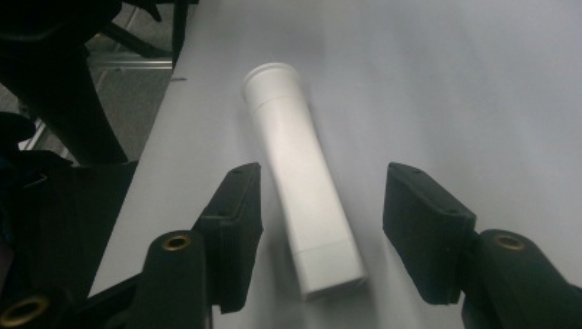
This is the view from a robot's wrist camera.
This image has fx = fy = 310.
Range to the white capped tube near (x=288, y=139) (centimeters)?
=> 10.5 cm from the camera.
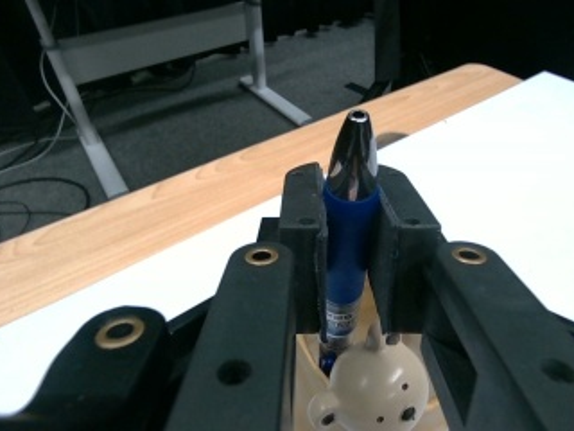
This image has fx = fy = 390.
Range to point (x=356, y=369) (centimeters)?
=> 10.2 cm from the camera.
